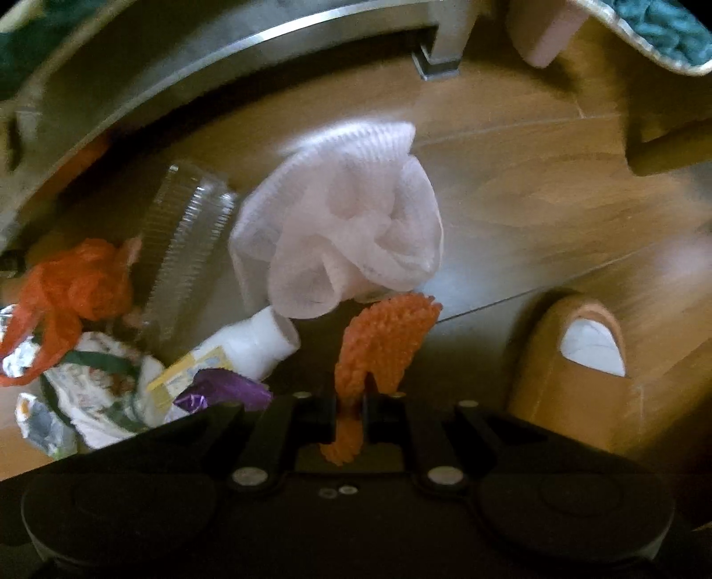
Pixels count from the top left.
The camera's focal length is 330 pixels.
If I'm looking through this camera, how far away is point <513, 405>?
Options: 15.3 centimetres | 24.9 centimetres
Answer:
24.9 centimetres
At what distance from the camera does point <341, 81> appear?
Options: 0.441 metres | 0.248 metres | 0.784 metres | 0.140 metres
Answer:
0.248 metres
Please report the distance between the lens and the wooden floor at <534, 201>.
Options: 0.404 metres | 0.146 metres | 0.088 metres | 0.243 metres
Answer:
0.243 metres
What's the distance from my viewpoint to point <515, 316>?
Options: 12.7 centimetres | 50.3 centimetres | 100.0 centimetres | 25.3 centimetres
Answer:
25.3 centimetres
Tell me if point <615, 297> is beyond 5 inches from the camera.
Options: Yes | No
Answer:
Yes
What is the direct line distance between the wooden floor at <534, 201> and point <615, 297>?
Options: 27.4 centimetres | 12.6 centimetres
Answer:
12.6 centimetres
